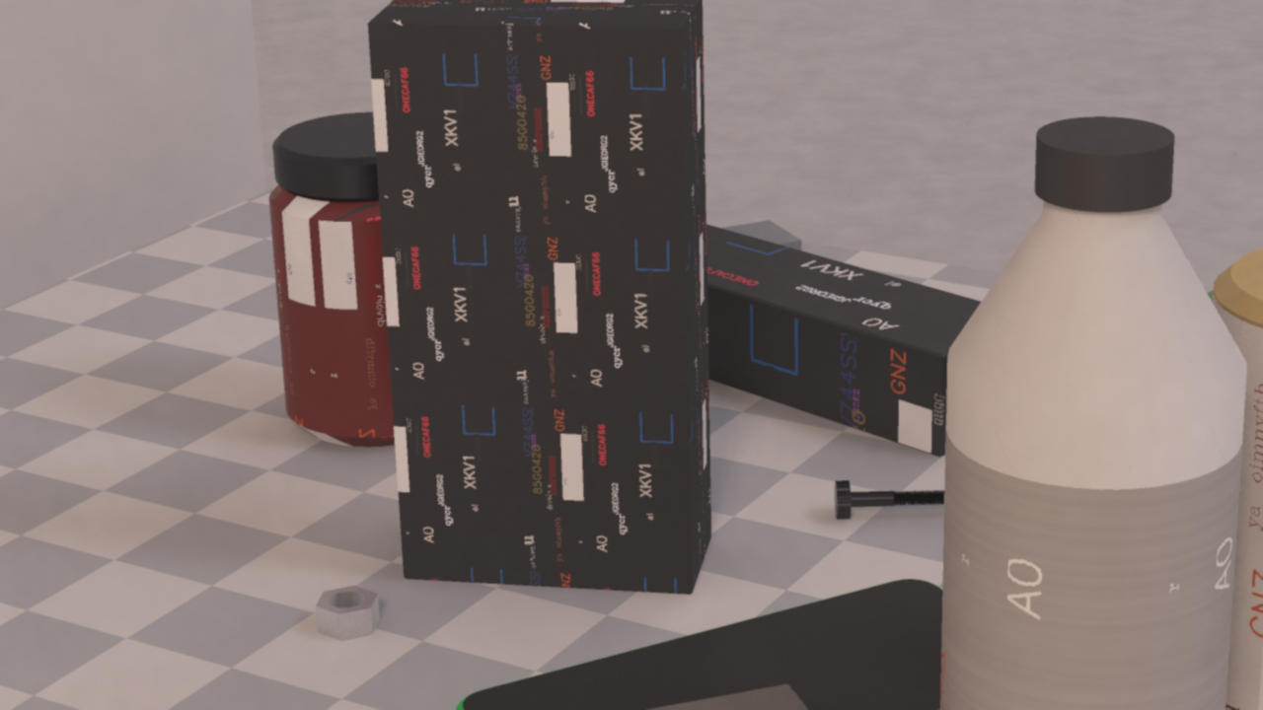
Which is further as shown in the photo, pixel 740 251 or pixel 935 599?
pixel 740 251

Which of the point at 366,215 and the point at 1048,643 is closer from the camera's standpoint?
the point at 1048,643

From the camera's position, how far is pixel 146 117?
1.118 metres

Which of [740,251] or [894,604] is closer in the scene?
[894,604]

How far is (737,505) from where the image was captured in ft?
2.639

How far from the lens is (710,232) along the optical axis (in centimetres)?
94.4

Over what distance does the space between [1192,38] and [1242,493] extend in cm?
341.3

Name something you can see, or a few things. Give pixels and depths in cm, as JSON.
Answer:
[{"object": "bolt", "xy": [879, 498], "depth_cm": 78.9}, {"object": "bottle", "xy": [1092, 452], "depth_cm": 55.5}]

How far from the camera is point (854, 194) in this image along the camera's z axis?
3.238 meters

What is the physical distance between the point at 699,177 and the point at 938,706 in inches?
6.55

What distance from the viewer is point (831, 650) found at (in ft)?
2.280

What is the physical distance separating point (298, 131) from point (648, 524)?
20.0 centimetres

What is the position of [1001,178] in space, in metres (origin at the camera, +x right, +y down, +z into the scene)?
(0.473, -0.226, 3.284)

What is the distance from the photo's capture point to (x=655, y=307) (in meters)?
0.715

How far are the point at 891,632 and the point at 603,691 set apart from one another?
84 mm

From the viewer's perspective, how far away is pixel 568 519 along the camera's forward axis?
744 mm

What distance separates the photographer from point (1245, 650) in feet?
2.096

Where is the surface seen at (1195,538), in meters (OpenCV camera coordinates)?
(0.125, 0.041, 0.568)
